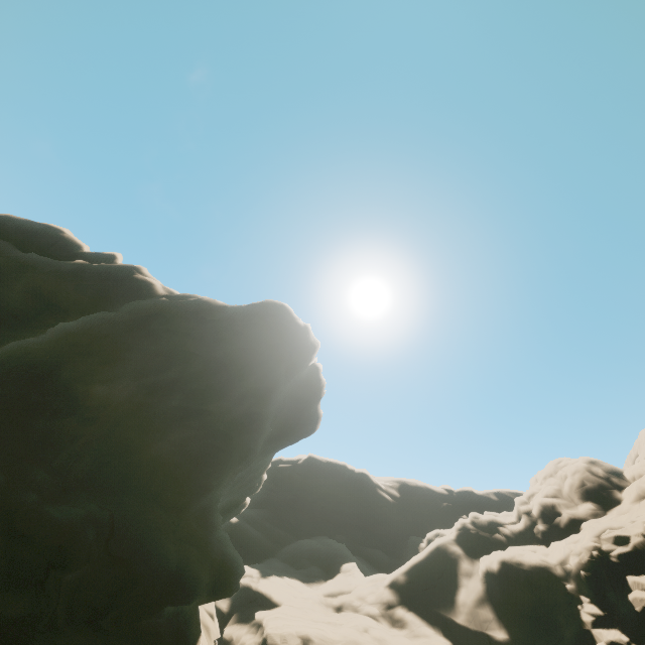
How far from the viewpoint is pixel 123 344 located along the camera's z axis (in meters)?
16.3

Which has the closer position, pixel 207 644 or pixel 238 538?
pixel 207 644

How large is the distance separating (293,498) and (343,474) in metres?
8.64

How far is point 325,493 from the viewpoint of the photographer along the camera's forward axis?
50.8 metres

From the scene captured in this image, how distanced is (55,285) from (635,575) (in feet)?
130

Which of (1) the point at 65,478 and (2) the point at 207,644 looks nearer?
(1) the point at 65,478

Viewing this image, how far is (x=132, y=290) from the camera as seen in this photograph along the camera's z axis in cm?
2414

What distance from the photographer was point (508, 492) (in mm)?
62406

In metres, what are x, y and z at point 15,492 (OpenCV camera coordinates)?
(-10.33, 5.72, 10.86)

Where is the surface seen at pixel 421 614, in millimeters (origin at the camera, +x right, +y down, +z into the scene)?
(7893, 23197, 25641)

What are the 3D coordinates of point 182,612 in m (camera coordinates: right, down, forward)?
(-5.21, 10.81, 12.03)

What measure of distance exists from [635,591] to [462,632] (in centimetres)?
1235

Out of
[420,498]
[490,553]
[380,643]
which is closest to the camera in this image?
[380,643]

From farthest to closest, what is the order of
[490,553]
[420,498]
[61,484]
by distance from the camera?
1. [420,498]
2. [490,553]
3. [61,484]

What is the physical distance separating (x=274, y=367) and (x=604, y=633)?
926 inches

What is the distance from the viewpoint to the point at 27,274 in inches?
892

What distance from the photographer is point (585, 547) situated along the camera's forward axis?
21.1m

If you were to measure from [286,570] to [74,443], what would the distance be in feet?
90.7

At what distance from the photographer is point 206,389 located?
1709 centimetres

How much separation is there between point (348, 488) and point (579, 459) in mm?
31372

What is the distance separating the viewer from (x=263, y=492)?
165 ft

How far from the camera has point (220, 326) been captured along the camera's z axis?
20.7 meters

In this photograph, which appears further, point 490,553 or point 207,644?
point 490,553
